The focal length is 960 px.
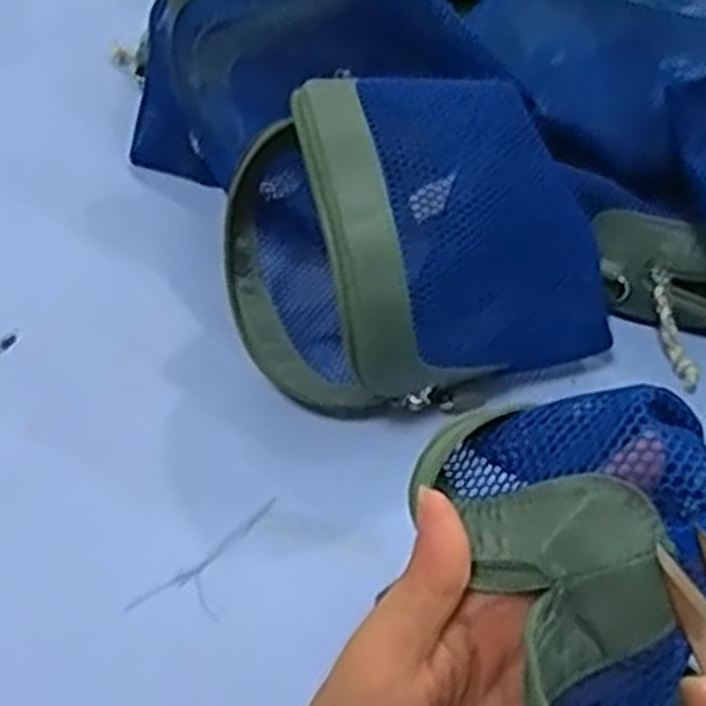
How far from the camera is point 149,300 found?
0.552 metres

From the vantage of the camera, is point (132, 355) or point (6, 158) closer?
point (132, 355)

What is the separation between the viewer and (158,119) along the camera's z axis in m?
0.631

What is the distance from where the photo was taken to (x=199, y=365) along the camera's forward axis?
0.514m

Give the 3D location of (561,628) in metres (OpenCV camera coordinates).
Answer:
(0.062, 0.081, 0.293)

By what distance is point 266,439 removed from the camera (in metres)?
0.486

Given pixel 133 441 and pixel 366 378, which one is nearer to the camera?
pixel 366 378

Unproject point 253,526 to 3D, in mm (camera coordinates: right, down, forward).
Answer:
(-44, 77, 450)

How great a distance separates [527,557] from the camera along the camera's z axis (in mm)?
295

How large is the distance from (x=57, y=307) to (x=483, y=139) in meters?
0.254

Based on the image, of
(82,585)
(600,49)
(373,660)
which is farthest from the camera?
(600,49)

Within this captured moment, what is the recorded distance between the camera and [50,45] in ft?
2.423

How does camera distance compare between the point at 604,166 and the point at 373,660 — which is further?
the point at 604,166

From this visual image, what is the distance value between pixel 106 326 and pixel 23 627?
6.89 inches

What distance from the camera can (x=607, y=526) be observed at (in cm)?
28.9

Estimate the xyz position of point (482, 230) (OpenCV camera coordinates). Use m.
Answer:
(0.065, -0.062, 0.480)

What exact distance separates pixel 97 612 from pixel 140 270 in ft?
0.707

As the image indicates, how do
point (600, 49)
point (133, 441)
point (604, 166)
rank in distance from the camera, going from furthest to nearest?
point (600, 49)
point (604, 166)
point (133, 441)

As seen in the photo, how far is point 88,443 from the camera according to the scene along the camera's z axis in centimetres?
47.2

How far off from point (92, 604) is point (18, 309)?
0.187m

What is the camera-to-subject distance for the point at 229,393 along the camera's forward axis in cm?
50.3

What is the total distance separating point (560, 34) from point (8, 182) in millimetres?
372

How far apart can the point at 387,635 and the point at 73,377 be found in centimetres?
27.6
